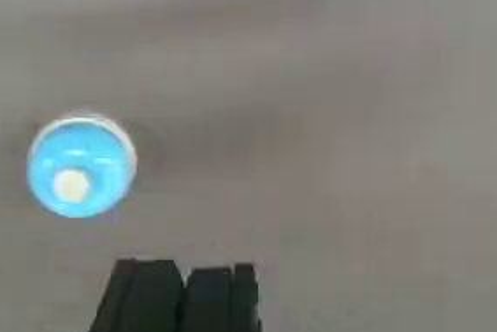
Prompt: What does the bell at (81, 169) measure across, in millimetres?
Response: It measures about 64 millimetres.

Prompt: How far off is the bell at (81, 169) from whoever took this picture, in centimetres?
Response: Maybe 39.3 centimetres.

